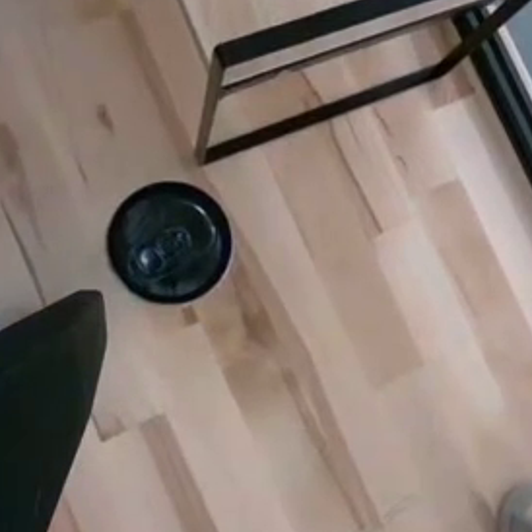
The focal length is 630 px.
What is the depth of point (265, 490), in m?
0.415
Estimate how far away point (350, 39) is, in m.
0.300
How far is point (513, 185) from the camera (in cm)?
48.3
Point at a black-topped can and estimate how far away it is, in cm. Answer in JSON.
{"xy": [171, 243], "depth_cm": 27.8}
